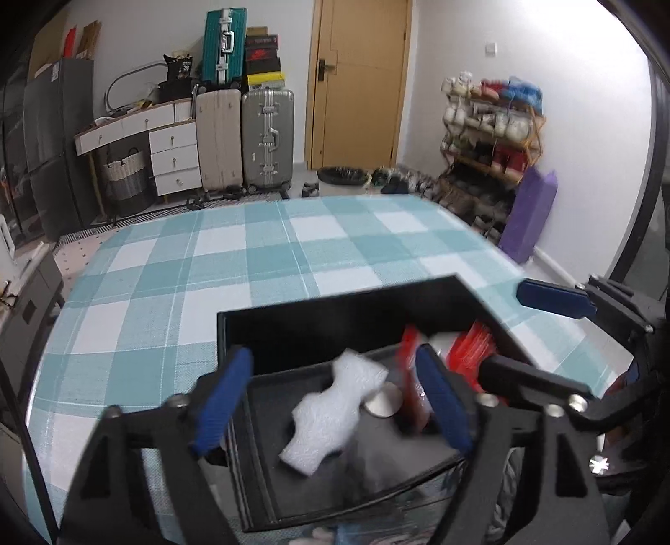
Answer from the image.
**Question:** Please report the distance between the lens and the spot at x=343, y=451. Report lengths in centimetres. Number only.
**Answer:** 14.5

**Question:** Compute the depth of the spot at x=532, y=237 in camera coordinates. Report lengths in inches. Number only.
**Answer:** 43.3

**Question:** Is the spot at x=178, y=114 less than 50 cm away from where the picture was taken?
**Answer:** no

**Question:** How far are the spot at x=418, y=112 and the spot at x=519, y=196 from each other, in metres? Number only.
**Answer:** 1.473

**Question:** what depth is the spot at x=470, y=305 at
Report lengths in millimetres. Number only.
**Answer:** 173

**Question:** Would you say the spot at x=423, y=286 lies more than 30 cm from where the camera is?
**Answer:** no

